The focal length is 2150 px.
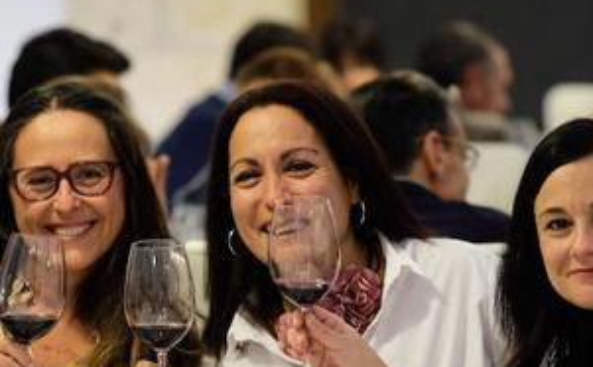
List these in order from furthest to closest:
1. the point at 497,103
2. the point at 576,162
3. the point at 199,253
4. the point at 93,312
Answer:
the point at 497,103 > the point at 199,253 > the point at 93,312 > the point at 576,162

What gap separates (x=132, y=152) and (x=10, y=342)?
0.70 metres

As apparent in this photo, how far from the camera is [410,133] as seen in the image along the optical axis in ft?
16.6

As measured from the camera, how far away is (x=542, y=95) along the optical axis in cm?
1156

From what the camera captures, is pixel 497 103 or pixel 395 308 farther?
pixel 497 103

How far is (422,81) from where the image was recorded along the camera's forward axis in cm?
517

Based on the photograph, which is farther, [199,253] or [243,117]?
[199,253]

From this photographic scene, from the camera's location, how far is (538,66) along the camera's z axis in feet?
37.8

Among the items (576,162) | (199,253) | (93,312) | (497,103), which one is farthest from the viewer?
(497,103)

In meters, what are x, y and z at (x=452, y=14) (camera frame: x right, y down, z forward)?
(0.81, -0.88, 11.39)

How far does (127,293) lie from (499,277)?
60 centimetres

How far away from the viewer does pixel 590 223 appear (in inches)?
129

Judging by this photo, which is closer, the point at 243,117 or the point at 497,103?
the point at 243,117

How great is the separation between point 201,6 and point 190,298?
264 inches

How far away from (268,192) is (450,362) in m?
0.44

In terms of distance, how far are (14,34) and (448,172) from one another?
14.7 ft

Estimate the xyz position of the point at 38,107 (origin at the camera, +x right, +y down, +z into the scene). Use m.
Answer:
(-0.49, -0.15, 4.10)

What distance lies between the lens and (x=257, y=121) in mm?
3907

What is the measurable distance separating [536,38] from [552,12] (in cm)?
16

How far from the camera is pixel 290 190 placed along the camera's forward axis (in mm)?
3853

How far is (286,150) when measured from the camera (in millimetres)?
3887

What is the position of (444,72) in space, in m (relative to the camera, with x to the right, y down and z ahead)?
(0.59, -0.45, 8.72)

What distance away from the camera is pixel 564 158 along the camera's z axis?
3.35m
